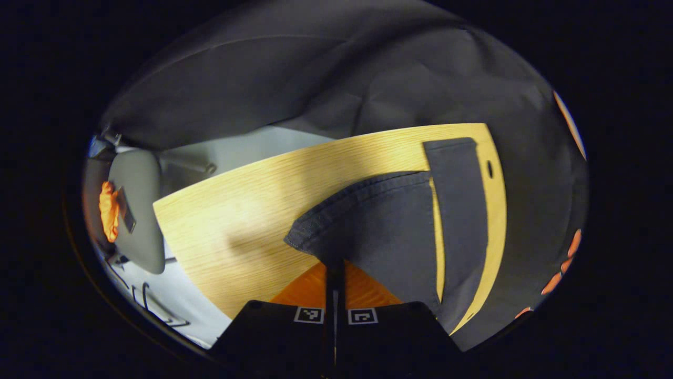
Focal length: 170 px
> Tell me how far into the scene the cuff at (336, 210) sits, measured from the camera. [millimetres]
The depth is 161 millimetres.
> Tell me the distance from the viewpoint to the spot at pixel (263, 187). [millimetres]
Roughly 145 millimetres from the viewpoint.
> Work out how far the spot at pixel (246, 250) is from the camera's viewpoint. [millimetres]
135 millimetres from the camera.
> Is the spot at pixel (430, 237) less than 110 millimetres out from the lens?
no
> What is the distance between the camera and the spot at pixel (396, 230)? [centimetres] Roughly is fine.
Close to 18 centimetres.
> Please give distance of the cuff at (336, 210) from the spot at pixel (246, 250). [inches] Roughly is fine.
They're about 4 inches apart.
